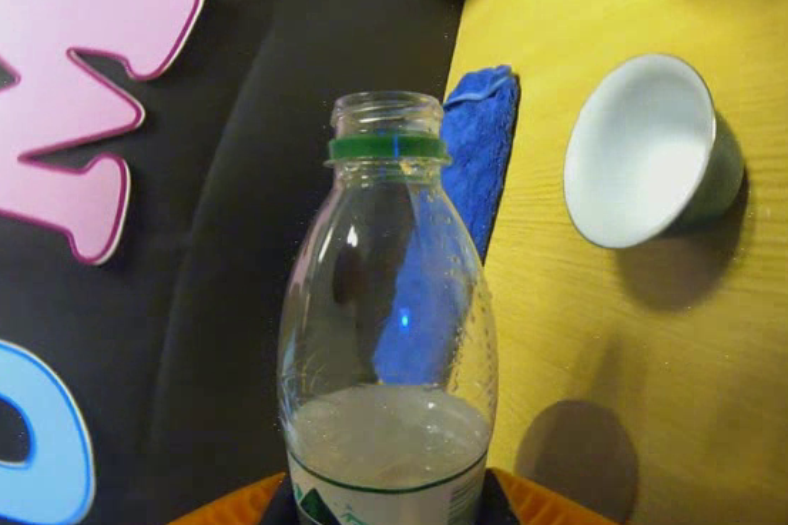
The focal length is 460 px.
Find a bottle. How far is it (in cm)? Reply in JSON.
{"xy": [384, 321], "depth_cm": 10.1}
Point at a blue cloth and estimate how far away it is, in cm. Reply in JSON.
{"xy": [485, 97], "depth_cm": 40.0}
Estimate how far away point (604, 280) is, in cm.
19.9
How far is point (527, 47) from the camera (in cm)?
36.8
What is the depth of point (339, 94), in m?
0.532
